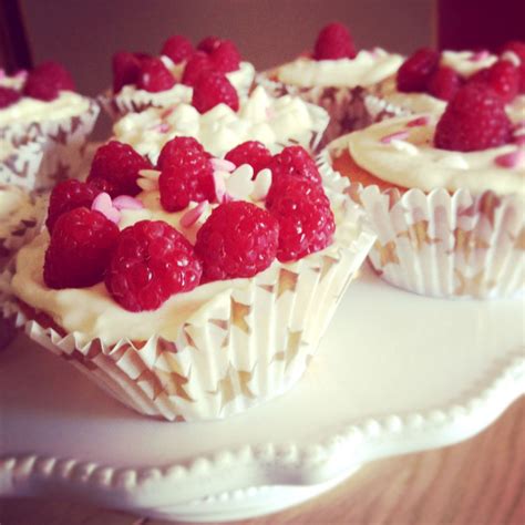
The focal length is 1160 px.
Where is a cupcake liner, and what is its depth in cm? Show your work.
Pixel: (223, 337)
Opposite edges: (103, 387), (372, 240)
Span in the image = sqrt((372 - 103)^2 + (387 - 240)^2) = 307 px
Actual span ≈ 6.4 cm
Distance = focal length * actual span / span in the image = 1160 * 6.4 / 307 = 24.2 cm
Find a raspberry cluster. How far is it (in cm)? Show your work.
Pixel: (167, 248)
Opposite edges: (50, 242), (327, 202)
Span in the image = sqrt((327 - 50)^2 + (242 - 202)^2) = 280 px
Actual span ≈ 5.8 cm
Distance = focal length * actual span / span in the image = 1160 * 5.8 / 280 = 24.0 cm
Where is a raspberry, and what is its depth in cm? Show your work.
Pixel: (151, 266)
Opposite edges: (110, 291), (188, 242)
Span in the image = sqrt((188 - 110)^2 + (291 - 242)^2) = 92 px
Actual span ≈ 1.8 cm
Distance = focal length * actual span / span in the image = 1160 * 1.8 / 92 = 22.7 cm
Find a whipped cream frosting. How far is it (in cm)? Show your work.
Pixel: (139, 322)
Opposite edges: (32, 306), (354, 236)
Span in the image = sqrt((354 - 32)^2 + (306 - 236)^2) = 330 px
Actual span ≈ 6.7 cm
Distance = focal length * actual span / span in the image = 1160 * 6.7 / 330 = 23.6 cm
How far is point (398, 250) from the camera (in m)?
0.289
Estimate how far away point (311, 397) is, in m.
0.253
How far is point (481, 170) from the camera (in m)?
0.274
